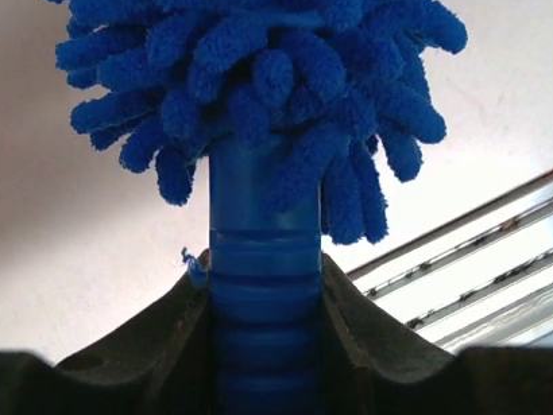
**Question:** What's the as-the-crow-flies distance from point column 347, row 233 to point column 422, row 101? Report lengths in cm.
**Answer:** The distance is about 3.2 centimeters.

**Question:** Estimate how far point column 331, row 367 lies from point column 35, row 342 in the physical scene. Report lengths in cm.
**Answer:** Somewhere around 27.7 centimeters.

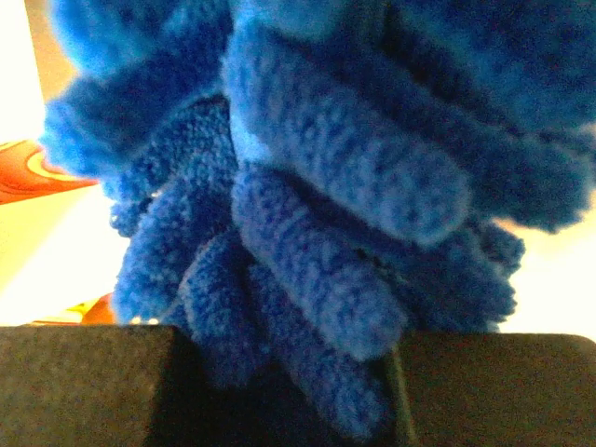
**Question:** What's the as-the-crow-flies distance from point column 463, row 284 to point column 357, row 160? Report lengths in cm.
**Answer:** The distance is about 3.3 centimeters.

**Question:** Estimate how far point column 474, row 299 lies from point column 191, row 29 in the physical scene. Report lengths in cm.
**Answer:** Somewhere around 8.2 centimeters.

